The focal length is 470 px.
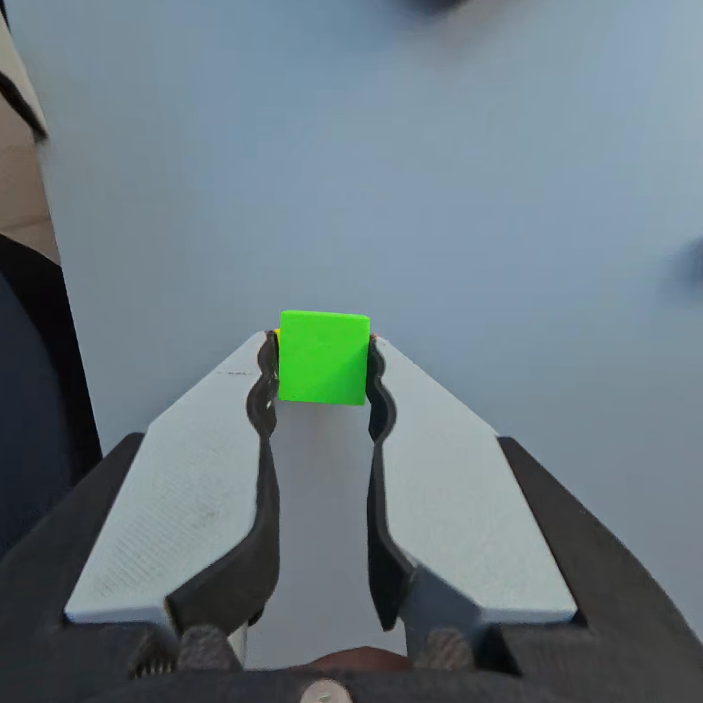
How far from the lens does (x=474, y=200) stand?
29.2 centimetres

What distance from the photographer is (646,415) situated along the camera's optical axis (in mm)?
291

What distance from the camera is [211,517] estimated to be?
0.240 ft

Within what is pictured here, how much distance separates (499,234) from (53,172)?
0.272 m

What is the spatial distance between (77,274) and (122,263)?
0.028 metres

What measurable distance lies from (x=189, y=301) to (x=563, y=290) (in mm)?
225

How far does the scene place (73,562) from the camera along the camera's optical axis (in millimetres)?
64

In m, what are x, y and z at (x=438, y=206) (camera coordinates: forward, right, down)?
(0.292, 0.050, -0.085)

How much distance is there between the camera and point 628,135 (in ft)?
0.970

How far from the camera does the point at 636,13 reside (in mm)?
297

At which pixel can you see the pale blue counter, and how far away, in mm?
(430, 160), 292 mm

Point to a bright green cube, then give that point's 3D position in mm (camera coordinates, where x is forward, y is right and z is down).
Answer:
(322, 357), at (137, -9, 2)

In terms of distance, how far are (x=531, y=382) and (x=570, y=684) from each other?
0.250 metres

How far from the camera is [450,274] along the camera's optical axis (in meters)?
0.291

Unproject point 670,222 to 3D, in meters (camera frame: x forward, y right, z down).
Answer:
(0.295, 0.185, -0.073)

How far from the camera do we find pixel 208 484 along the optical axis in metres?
0.079
